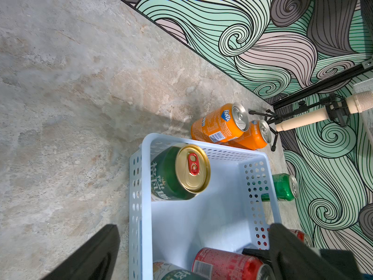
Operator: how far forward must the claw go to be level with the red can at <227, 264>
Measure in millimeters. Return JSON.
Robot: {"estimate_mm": 63}
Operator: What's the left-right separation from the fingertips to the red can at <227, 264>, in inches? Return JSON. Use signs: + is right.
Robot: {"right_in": 1.9}
